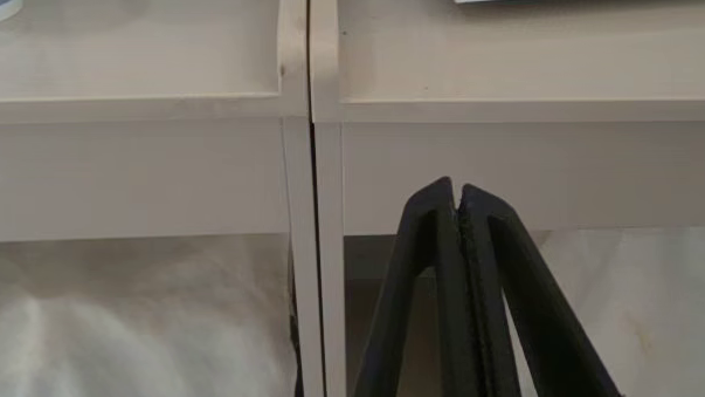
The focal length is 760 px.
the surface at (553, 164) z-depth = 44.4 centimetres
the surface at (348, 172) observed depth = 44.8 centimetres
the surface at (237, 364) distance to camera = 71.3 centimetres
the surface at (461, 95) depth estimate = 41.6 centimetres
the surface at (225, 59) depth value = 43.7 centimetres
